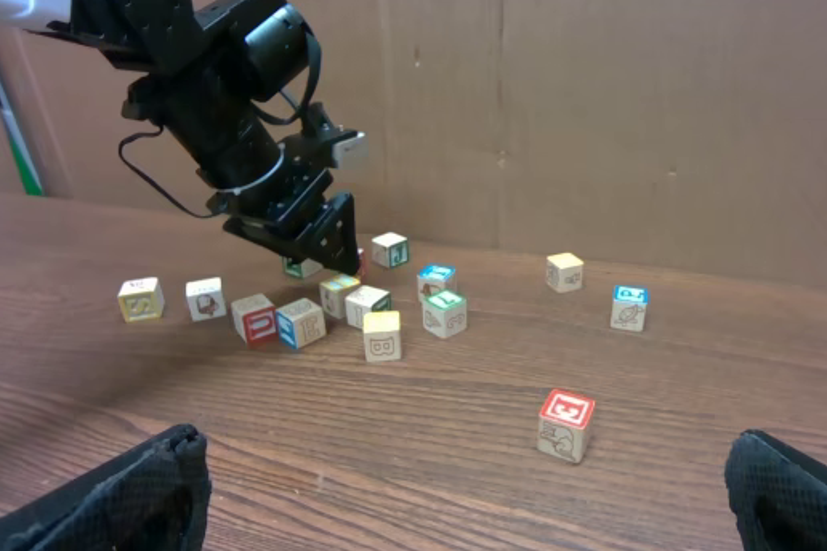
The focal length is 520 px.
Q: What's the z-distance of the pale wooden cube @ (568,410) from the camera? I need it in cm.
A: 33.5 centimeters
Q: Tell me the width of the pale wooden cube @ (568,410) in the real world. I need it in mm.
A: 31 millimeters
